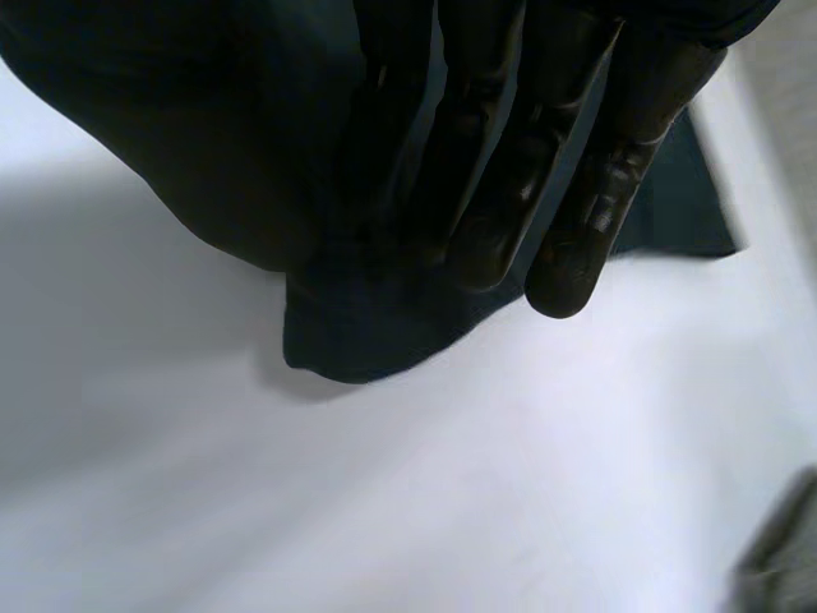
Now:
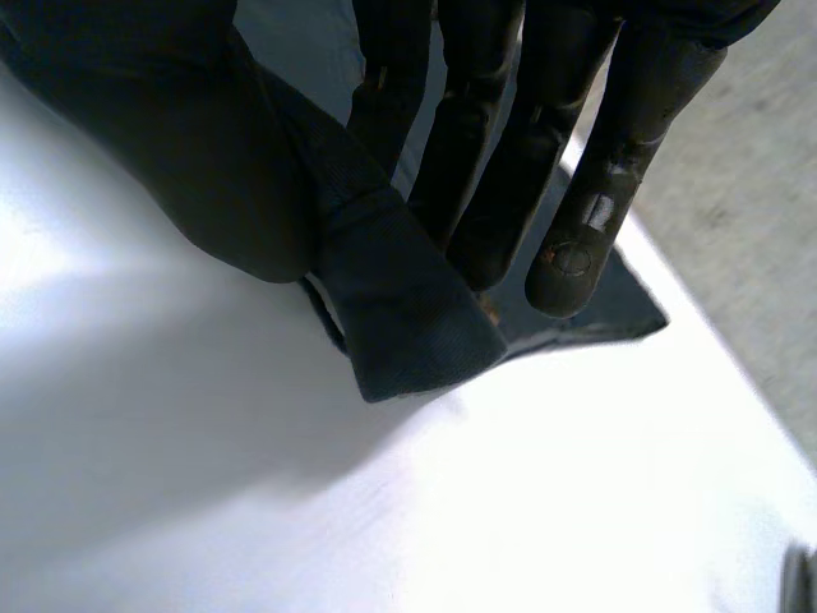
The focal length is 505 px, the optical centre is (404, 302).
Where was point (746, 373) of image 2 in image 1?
out of view
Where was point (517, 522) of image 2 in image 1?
[577, 364]
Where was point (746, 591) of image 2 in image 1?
[753, 479]
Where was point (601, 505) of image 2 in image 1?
[649, 375]
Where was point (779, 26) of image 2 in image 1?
out of view
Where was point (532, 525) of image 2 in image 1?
[589, 370]
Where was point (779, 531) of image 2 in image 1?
[805, 451]
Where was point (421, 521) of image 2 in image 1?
[506, 338]
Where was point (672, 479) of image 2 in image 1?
[718, 378]
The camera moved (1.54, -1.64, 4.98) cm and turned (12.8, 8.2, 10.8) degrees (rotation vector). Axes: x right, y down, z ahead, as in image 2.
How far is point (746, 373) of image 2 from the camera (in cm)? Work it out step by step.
Match in image 1: out of view, so can't triangulate
Depth by eye ≈ 58.0 cm
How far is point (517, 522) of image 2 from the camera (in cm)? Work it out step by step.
Match in image 1: (577, 364)
Lens distortion: small
Without the rotation = (577, 364) rotated by (-12.8, -8.2, -10.8) degrees = (525, 450)
Shift in y = 450 − 522 = -72 px
Pixels from centre = 450 − 302 = 148 px
Depth = (focal length × move down − pixels from centre × move ahead) ÷ shift = (505 × (-1.64) − 148 × 4.98) ÷ (-72) = (-828.2 − 737.04) ÷ (-72) = -1565.24 ÷ (-72) = 21.7 cm
